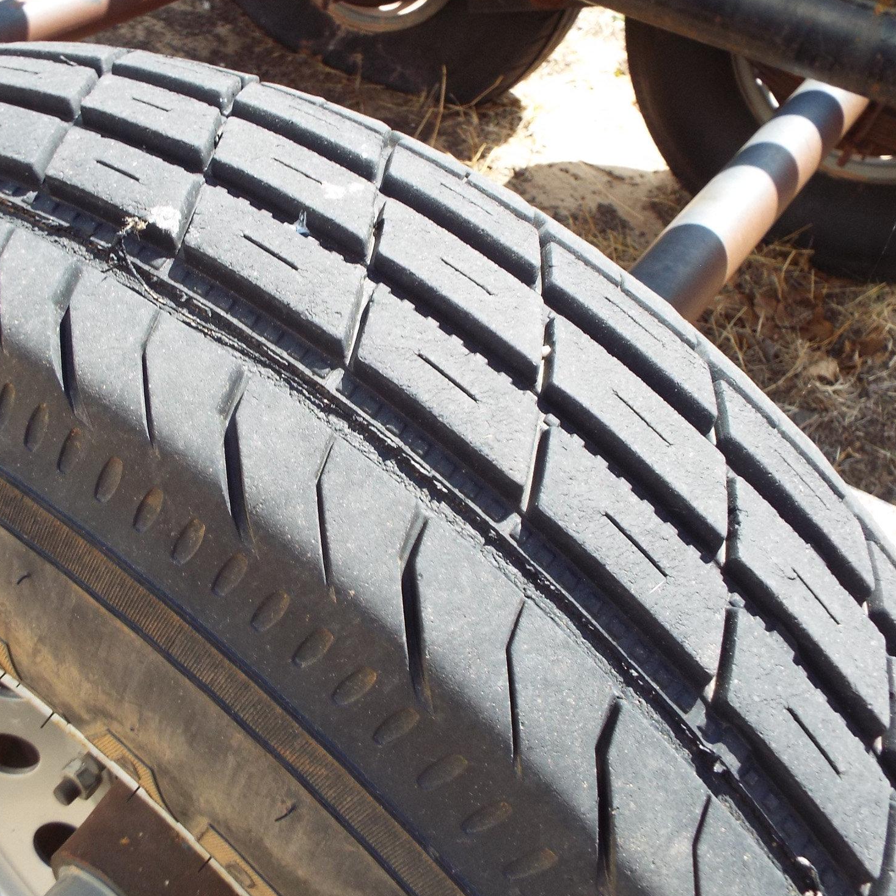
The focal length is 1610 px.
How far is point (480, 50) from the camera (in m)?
2.88
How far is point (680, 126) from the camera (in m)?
2.71
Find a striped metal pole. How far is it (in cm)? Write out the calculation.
Pixel: (747, 198)
Endpoints: (659, 293), (842, 91)
Size in pixels = √((842 - 659)² + (293 - 91)²) = 273 px
Real size ≈ 33.0 cm
Depth = focal length · real size / size in pixels = 1610 · 33.0 / 273 = 194.6 cm
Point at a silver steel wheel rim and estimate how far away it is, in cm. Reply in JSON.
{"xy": [854, 162], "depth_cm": 261.9}
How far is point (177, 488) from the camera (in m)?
1.24
